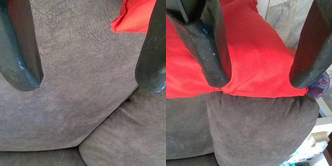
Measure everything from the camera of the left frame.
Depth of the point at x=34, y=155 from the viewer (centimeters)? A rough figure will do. 61 centimeters
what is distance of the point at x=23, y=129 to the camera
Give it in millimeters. 481 millimeters
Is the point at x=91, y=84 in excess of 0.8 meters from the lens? no
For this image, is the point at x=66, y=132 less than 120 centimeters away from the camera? yes
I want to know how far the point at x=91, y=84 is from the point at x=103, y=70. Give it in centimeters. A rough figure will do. 4 centimeters
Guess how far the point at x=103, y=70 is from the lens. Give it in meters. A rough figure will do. 0.37 meters
